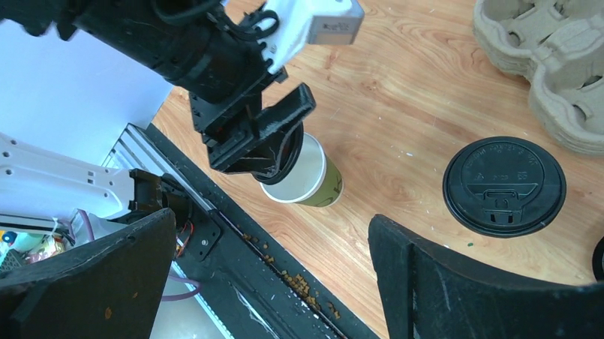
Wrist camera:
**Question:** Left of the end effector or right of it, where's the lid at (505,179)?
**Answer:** Right

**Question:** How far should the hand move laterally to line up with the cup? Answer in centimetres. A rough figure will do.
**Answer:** 4 cm to the right

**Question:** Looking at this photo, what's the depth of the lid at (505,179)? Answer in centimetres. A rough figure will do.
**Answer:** 27 cm

